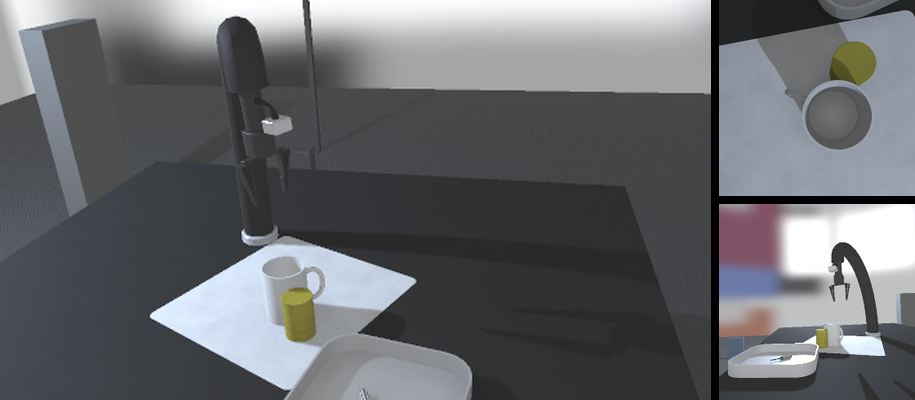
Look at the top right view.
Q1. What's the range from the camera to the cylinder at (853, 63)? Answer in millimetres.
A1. 295 millimetres

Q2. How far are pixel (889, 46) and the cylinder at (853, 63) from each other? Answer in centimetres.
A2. 12.2 centimetres

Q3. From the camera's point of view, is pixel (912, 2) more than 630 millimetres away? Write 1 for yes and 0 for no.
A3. 0

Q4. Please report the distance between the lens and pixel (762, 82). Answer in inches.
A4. 15.0 inches

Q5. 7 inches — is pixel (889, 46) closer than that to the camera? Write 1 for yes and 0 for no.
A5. 0

